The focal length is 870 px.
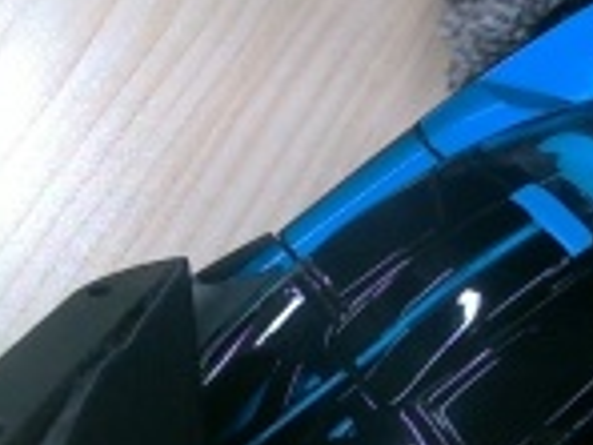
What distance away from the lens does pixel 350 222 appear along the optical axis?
11.3cm

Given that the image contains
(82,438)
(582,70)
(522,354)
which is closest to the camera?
(82,438)

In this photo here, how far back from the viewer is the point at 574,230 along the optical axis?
9.4 cm

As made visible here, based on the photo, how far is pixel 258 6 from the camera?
182 millimetres

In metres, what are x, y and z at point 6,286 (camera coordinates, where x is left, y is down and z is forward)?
(0.049, 0.011, 0.161)

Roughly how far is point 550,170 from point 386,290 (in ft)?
0.093

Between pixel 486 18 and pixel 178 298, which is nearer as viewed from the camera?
pixel 178 298

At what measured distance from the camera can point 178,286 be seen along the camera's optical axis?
9.0 cm

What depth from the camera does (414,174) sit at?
0.386 feet

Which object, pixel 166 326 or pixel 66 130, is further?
pixel 66 130

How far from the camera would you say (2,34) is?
0.198 meters

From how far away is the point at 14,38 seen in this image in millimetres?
196

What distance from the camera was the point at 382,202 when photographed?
0.114m

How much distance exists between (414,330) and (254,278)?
2.6 centimetres

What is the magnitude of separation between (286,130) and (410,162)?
0.046m

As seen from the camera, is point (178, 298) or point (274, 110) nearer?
point (178, 298)

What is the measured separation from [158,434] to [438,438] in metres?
0.028

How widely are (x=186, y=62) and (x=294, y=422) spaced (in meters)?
0.102

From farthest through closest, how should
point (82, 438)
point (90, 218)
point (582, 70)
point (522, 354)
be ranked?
point (90, 218) → point (582, 70) → point (522, 354) → point (82, 438)

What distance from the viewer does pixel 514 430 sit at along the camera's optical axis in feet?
0.289

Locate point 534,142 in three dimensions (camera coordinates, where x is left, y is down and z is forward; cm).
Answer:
(-3.2, -1.1, 11.5)

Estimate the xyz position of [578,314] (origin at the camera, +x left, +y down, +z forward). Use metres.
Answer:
(-0.031, 0.010, 0.092)

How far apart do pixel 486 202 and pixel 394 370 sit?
0.079 ft
